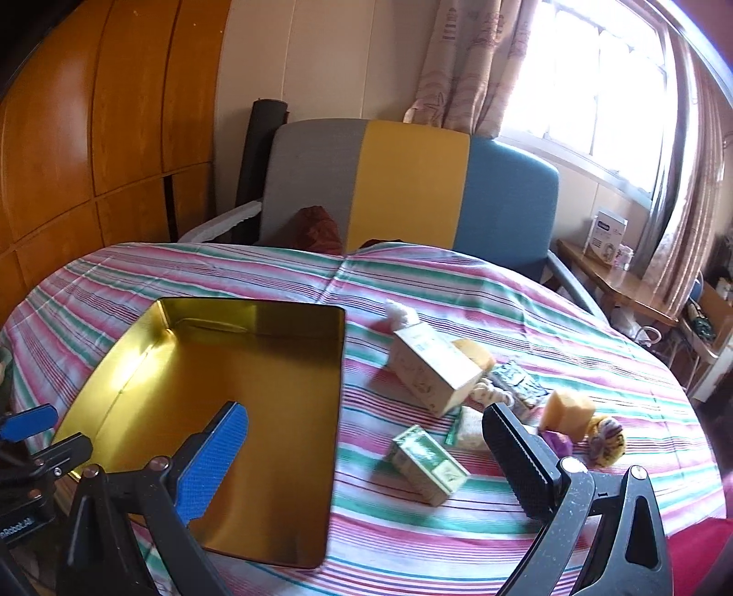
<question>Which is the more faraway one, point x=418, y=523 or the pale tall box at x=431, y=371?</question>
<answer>the pale tall box at x=431, y=371</answer>
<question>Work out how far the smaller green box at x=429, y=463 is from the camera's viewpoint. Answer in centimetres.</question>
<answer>20.9 centimetres</answer>
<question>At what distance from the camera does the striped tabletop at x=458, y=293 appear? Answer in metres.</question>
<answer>0.473 metres</answer>
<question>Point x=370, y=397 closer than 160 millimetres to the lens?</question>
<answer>no</answer>
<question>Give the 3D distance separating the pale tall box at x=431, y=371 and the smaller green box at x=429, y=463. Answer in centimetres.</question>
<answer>9.7 centimetres</answer>
